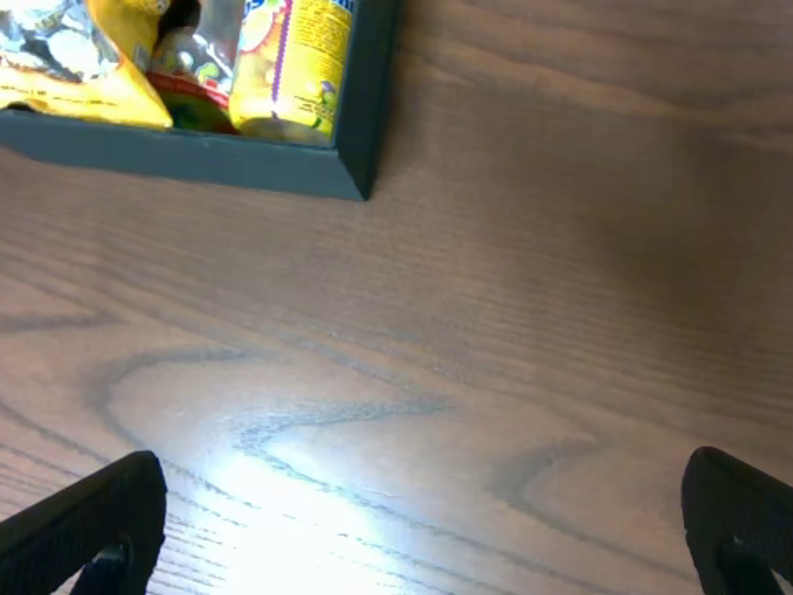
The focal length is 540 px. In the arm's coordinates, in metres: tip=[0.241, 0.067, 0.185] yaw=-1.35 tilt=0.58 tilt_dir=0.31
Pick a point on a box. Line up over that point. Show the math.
Box: pixel (228, 159)
Spot straight below the gripper: (439, 416)
Gap right in the picture ≈ -0.100 m
Gap up in the picture ≈ 0.124 m
Picture right, in the arm's axes = (cos(yaw), sin(yaw)) = (cos(-1.35), sin(-1.35)) = (0.219, -0.976)
Picture up, in the arm's axes = (-sin(yaw), cos(yaw)) = (0.976, 0.219)
Move = gap right × picture right + gap up × picture up = -0.100 × (0.219, -0.976) + 0.124 × (0.976, 0.219) = (0.099, 0.125) m
Target = tip + move = (0.241, 0.067) + (0.099, 0.125) = (0.340, 0.192) m
Length of the move = √(0.099² + 0.125²) = 0.159 m
Lined up to begin with (within 0.02 m)? 0.159 ≥ 0.02, so no
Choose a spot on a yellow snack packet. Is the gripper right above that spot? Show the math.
Yellow snack packet: pixel (45, 55)
Spot straight below the gripper: (439, 416)
Gap right in the picture ≈ -0.176 m
Gap up in the picture ≈ 0.164 m
Picture right, in the arm's axes = (cos(yaw), sin(yaw)) = (cos(-1.35), sin(-1.35)) = (0.219, -0.976)
Picture up, in the arm's axes = (-sin(yaw), cos(yaw)) = (0.976, 0.219)
Move = gap right × picture right + gap up × picture up = -0.176 × (0.219, -0.976) + 0.164 × (0.976, 0.219) = (0.122, 0.208) m
Target = tip + move = (0.241, 0.067) + (0.122, 0.208) = (0.363, 0.275) m
Length of the move = √(0.122² + 0.208²) = 0.241 m
Lined up (within 0.02 m)? 0.241 ≥ 0.02, so no
